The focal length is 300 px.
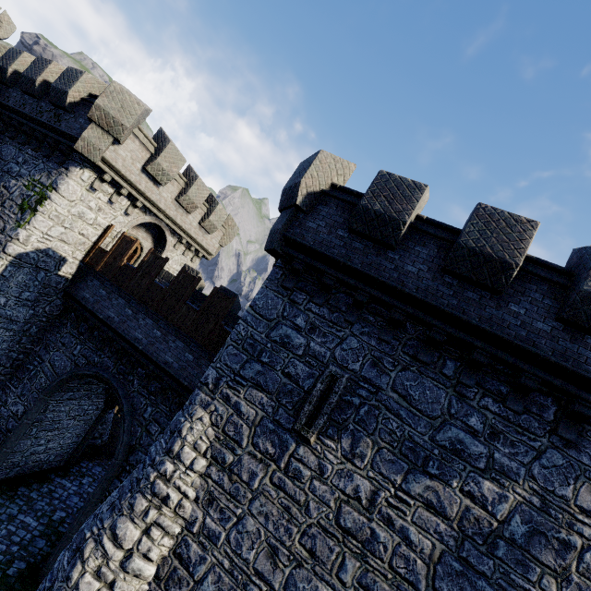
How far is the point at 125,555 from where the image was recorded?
703 cm

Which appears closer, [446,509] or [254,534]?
[446,509]

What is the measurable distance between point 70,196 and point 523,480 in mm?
17578

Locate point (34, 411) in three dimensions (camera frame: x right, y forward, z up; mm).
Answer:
(-11352, 12859, -5043)

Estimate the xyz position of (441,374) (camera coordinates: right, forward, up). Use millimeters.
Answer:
(3481, 7027, -1878)

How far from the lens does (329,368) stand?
752 centimetres

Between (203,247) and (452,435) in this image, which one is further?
(203,247)

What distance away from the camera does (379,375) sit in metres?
7.32

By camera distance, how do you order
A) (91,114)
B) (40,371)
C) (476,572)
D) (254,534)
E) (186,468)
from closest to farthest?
1. (476,572)
2. (254,534)
3. (186,468)
4. (91,114)
5. (40,371)

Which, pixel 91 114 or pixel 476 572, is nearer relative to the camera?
pixel 476 572

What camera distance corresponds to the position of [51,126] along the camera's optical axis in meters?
12.7

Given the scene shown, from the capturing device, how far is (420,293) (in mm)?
7227

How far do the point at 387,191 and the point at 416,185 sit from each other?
0.74 meters

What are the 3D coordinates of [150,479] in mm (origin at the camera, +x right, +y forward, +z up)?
(-3678, 7473, -4659)

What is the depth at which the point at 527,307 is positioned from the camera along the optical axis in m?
6.62

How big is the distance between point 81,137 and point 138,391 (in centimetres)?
1056

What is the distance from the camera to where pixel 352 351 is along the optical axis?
764cm

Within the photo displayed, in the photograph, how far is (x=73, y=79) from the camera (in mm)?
12523

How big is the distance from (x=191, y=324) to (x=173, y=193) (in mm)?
8464

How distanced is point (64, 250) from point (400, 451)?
15.4 metres

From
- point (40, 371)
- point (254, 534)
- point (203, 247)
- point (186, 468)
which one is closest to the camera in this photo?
point (254, 534)

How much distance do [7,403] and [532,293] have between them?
20281 mm

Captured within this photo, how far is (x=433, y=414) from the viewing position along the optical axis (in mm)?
6816
